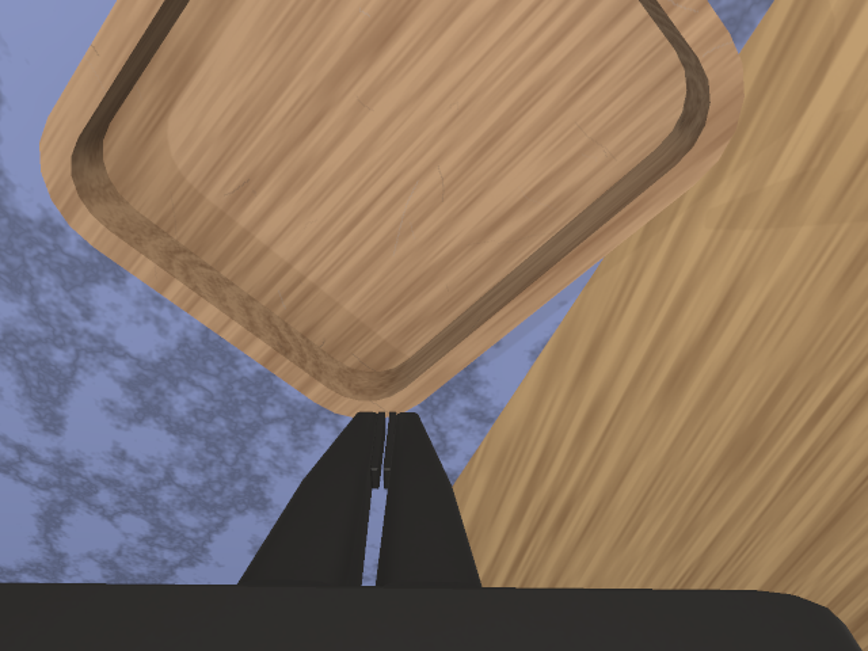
- the tray @ 383,166 relative offset (hand frame): 4mm to the left, 40mm up, 60mm forward
- approach-axis distance from the fingertips to pixel 307,151: 60mm
- fingertip-to-pixel 556,159 lateral offset: 43mm to the right
- fingertip-to-pixel 307,151 lateral offset: 25mm to the left
- planar TCP move to pixel 450,266: 15mm to the right, 10mm up
- estimated depth of pixel 450,266: 173mm
